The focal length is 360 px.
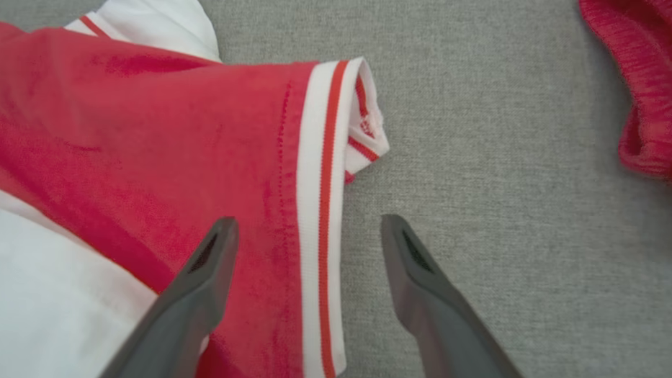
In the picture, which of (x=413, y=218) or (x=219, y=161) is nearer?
(x=219, y=161)

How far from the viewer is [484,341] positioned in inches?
2.73

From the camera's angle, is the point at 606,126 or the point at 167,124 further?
the point at 606,126

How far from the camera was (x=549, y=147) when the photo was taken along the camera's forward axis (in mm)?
160

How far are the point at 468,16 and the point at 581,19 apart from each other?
0.054 metres

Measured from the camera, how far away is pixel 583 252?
0.147 meters

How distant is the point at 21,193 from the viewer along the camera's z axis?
133 millimetres

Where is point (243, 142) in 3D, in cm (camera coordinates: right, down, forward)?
(-3.2, -1.6, 11.8)

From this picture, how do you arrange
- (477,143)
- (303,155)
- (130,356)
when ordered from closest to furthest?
(130,356) < (303,155) < (477,143)

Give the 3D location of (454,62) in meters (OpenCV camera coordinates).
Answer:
(0.055, -0.059, 0.173)

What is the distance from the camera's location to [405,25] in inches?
7.09

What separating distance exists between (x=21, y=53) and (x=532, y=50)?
23.0cm

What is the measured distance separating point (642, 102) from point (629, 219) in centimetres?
4.5

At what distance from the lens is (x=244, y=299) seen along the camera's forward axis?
120mm

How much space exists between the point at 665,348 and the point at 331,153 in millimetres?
144

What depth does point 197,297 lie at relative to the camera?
2.94 inches

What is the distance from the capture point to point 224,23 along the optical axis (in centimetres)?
18.0

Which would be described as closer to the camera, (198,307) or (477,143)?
(198,307)

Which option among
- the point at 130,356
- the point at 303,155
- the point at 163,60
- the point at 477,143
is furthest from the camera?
the point at 477,143

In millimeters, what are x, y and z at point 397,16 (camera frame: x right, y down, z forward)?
(30, -85, 182)

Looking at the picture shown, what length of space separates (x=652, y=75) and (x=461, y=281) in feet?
0.358

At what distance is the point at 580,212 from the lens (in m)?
0.151

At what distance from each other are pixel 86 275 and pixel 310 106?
0.307ft
